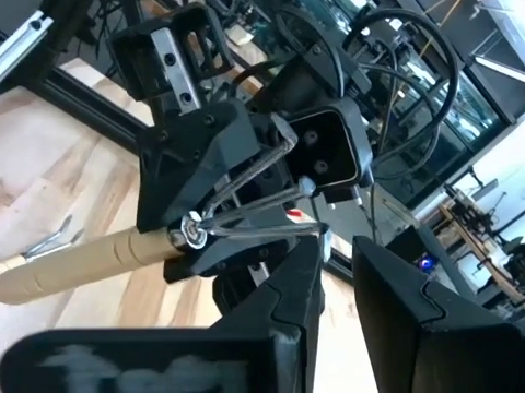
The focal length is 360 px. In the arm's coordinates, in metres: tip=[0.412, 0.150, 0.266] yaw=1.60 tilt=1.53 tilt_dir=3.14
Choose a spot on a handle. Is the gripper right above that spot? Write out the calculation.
Handle: at (71, 268)
Spot straight below the gripper: below the image
Error right in the image ≈ -0.071 m
Error up in the image ≈ 0.042 m
Image right, in the arm's axes = (cos(yaw), sin(yaw)) = (cos(1.60), sin(1.60)) = (-0.029, 1.000)
Image up, in the arm's axes = (-sin(yaw), cos(yaw)) = (-1.000, -0.029)
Move = error right × image right + error up × image up = -0.071 × (-0.029, 1.000) + 0.042 × (-1.000, -0.029) = (-0.040, -0.072) m
New position = tip + move = (0.412, 0.150) + (-0.040, -0.072) = (0.372, 0.078) m
Distance to move = √((-0.040)² + (-0.072)²) = 0.082 m
Lined up (within 0.02 m)? 0.082 ≥ 0.02, so no
